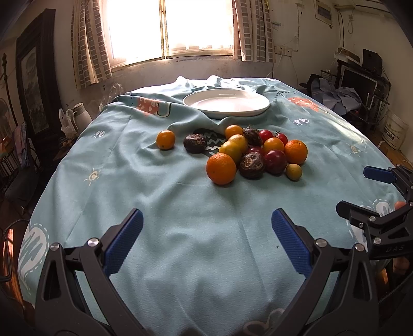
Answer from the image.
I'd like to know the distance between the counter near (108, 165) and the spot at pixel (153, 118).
A straight line from the counter near (108, 165) to the spot at pixel (153, 118) would be 185 millimeters long.

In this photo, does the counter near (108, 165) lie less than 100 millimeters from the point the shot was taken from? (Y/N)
N

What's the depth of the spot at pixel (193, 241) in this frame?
The distance from the camera to the spot at pixel (193, 241) is 159 millimeters.

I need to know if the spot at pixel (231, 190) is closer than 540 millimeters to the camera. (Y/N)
Y

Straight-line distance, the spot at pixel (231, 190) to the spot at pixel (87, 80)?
The vector from the spot at pixel (231, 190) to the spot at pixel (87, 80) has a length of 1242 millimeters.

